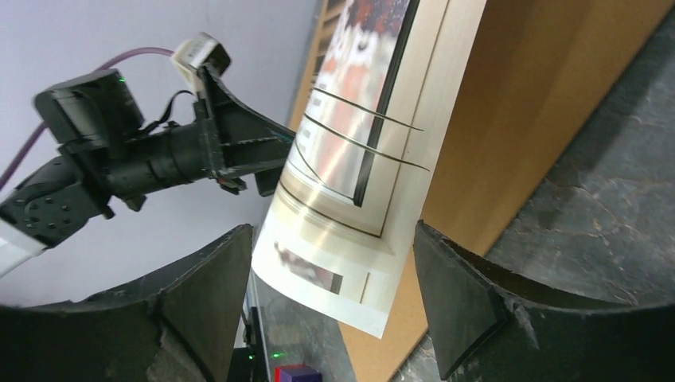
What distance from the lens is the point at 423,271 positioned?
13.0cm

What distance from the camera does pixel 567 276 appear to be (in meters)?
0.139

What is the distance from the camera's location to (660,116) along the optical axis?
0.117 meters

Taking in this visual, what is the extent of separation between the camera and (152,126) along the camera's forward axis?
0.331 m

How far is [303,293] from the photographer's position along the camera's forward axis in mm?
178

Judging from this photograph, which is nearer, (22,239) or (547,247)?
(547,247)

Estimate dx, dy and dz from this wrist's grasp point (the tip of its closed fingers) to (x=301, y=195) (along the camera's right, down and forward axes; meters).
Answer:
(-0.016, -0.015, 0.029)

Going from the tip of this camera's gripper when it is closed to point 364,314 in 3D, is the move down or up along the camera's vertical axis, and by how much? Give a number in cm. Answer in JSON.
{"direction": "down", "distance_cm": 4.0}

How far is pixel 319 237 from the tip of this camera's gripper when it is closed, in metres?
0.025

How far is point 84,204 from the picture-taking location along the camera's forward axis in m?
0.315

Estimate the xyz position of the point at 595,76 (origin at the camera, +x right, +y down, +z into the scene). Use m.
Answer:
(0.103, -0.046, 0.135)

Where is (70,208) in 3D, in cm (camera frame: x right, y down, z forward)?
(-24.4, 1.5, 31.3)

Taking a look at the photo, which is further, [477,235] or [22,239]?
[22,239]

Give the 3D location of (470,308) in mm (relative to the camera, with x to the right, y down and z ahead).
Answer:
(34, 29, 87)

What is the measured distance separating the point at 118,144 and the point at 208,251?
26.3 cm

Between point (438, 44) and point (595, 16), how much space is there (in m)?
0.063

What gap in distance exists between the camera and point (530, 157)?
15.7 centimetres

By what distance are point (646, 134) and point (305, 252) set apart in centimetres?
14.7

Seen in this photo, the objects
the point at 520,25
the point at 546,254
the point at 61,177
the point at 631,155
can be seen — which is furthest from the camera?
the point at 61,177

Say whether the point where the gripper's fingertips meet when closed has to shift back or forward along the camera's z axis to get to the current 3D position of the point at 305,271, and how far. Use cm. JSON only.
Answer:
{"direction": "forward", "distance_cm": 2.8}

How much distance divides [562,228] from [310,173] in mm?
115

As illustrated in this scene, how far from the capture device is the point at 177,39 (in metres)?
0.544

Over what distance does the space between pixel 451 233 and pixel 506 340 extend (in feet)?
0.436

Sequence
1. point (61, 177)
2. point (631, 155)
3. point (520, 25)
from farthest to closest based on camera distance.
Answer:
point (61, 177) > point (520, 25) > point (631, 155)

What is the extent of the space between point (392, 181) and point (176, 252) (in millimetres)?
742

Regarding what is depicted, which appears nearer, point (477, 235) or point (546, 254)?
point (546, 254)

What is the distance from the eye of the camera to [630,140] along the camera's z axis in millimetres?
124
